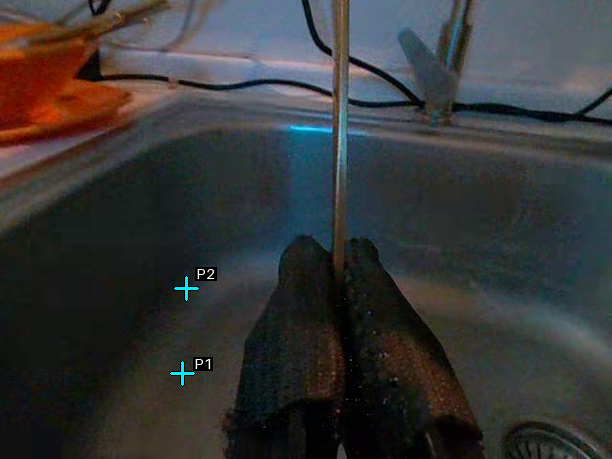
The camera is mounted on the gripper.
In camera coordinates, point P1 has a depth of 32 centimeters.
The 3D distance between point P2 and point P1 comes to 8 centimeters.
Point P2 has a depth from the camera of 36 centimeters.
